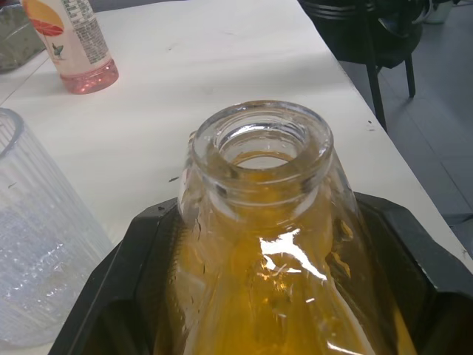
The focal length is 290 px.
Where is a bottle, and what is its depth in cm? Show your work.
Position in the image: (66, 25)
Endpoints: (47, 50), (99, 28)
Span in the image = sqrt((99 - 47)^2 + (50 - 28)^2) = 56 px
Real span: about 6.0 cm
Depth = focal length * real span / span in the image = 290 * 6.0 / 56 = 31.1 cm
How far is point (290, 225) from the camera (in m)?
0.07
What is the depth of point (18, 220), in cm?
10.5
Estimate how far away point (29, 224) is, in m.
0.11
